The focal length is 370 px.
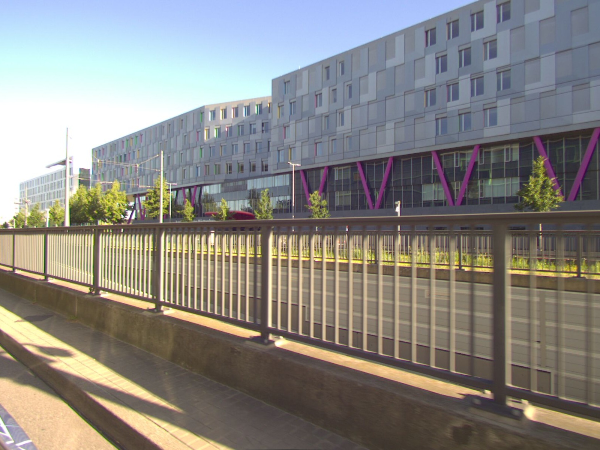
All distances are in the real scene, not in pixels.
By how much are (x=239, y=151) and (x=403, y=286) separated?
68.1 m

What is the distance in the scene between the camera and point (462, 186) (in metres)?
44.4

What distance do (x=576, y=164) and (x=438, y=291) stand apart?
38.6 meters

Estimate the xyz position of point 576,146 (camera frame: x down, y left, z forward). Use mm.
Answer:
(-7746, -28017, 38700)

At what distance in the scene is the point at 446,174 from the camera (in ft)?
153

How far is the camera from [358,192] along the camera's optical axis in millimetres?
54748

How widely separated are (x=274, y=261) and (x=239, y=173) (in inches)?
2499

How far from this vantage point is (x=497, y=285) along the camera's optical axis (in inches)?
356

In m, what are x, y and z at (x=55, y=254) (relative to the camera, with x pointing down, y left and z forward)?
(0.50, 4.35, 6.55)

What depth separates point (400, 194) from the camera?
50.6 meters

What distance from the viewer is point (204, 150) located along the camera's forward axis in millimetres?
77693

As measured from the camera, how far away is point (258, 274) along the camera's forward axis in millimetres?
14396

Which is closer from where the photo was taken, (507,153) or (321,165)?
(507,153)

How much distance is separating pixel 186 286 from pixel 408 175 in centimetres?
3883

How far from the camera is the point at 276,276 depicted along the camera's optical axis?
13792 mm

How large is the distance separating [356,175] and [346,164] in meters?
2.19

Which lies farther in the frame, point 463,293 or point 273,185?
point 273,185

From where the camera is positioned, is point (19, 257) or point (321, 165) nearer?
point (19, 257)

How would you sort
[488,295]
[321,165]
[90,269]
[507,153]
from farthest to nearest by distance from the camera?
[321,165] > [507,153] > [488,295] > [90,269]

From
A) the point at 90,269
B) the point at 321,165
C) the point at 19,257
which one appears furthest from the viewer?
the point at 321,165

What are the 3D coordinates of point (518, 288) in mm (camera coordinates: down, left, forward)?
(1441, -5058, 8794)

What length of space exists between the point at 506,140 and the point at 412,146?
10.5 meters

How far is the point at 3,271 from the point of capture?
29.1ft
